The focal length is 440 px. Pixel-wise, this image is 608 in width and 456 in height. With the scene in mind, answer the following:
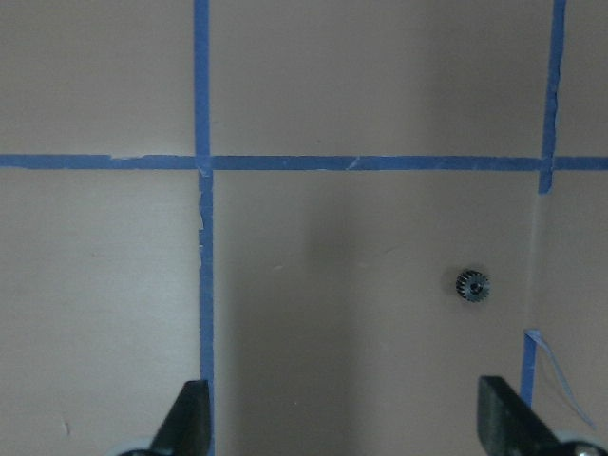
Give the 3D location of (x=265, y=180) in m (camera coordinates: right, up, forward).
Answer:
(-0.029, 0.034, 0.311)

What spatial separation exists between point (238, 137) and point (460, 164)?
158 millimetres

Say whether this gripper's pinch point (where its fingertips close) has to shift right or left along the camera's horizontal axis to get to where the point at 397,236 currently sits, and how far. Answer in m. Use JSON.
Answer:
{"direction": "right", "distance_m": 0.054}

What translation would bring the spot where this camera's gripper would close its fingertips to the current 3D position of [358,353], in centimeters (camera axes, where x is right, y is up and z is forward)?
(2.7, -3.5, 16.9)

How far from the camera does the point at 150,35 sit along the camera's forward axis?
29.6cm

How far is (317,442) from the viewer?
0.34 m

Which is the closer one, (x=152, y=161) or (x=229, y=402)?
(x=152, y=161)

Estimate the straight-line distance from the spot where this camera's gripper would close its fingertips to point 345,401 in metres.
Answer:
0.19

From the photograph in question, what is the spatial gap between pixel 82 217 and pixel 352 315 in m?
0.21

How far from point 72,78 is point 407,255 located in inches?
10.32

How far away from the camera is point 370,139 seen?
310 millimetres

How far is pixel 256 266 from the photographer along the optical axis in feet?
1.04

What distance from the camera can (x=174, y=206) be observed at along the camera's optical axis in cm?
31.0

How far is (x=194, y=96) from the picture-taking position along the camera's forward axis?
0.989ft

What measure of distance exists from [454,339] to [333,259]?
0.361ft

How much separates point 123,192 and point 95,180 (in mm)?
21

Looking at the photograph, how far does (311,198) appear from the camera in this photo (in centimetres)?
31.3

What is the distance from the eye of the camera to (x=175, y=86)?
30.0 cm

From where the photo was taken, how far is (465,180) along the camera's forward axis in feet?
1.04

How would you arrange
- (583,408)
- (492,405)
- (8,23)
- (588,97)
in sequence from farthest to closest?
1. (583,408)
2. (588,97)
3. (8,23)
4. (492,405)

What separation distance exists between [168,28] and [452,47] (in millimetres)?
194

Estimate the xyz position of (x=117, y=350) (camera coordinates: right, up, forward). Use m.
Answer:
(-0.138, -0.088, 0.322)

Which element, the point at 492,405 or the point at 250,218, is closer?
the point at 492,405

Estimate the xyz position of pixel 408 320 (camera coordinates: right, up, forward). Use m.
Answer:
(0.076, -0.068, 0.328)

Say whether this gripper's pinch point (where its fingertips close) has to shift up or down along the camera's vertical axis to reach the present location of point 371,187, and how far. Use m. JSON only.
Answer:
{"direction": "up", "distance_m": 0.088}

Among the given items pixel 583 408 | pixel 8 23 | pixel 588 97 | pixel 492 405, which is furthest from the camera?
pixel 583 408
